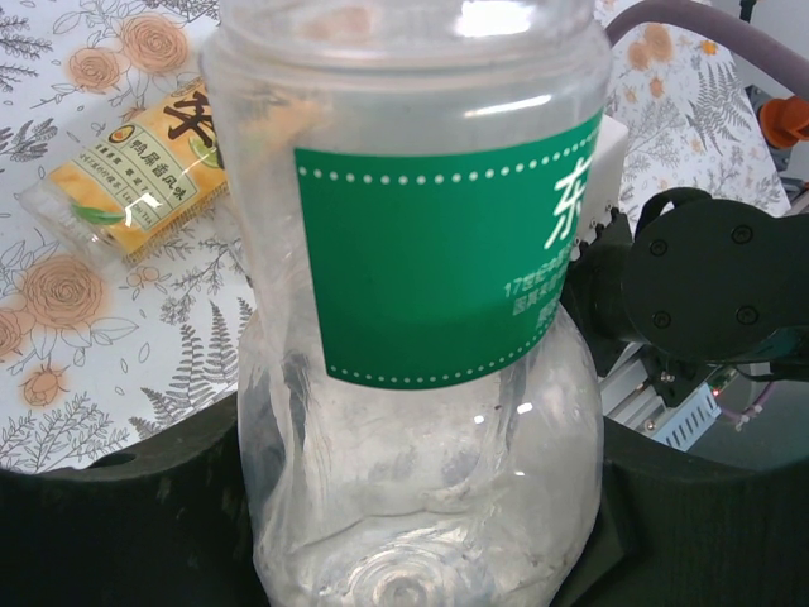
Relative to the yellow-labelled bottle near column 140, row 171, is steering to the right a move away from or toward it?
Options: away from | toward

away from

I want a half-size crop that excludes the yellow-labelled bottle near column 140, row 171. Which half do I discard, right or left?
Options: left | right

left

